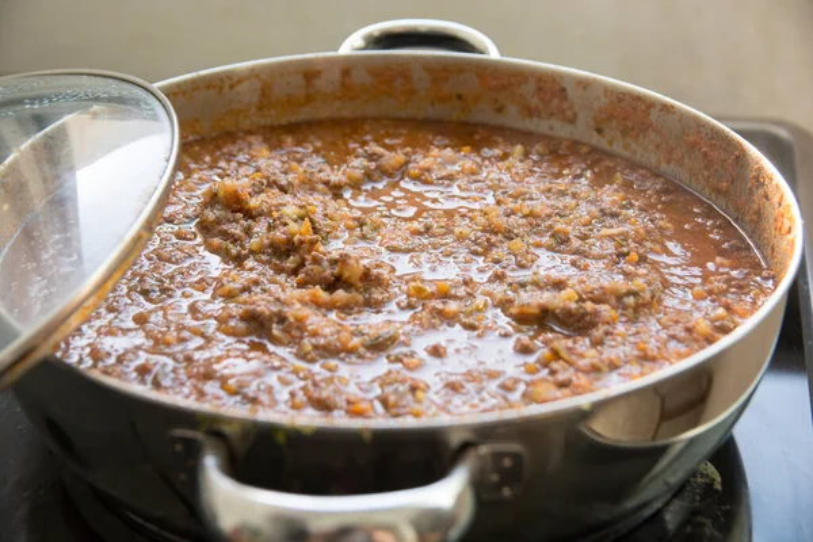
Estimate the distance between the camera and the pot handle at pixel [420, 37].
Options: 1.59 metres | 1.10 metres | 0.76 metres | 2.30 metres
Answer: 0.76 metres
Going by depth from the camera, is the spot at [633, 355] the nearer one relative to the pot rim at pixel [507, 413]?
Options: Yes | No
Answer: No
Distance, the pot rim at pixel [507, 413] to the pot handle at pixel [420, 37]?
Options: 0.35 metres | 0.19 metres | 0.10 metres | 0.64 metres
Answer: 0.35 metres
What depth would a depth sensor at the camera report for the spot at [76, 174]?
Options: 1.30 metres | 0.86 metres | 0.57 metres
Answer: 0.57 metres
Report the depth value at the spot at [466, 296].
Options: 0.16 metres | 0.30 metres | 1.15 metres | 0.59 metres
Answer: 0.59 metres
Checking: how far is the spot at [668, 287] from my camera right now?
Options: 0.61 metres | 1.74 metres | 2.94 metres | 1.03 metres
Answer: 0.61 metres
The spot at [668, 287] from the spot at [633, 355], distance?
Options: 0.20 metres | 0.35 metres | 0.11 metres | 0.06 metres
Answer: 0.06 metres
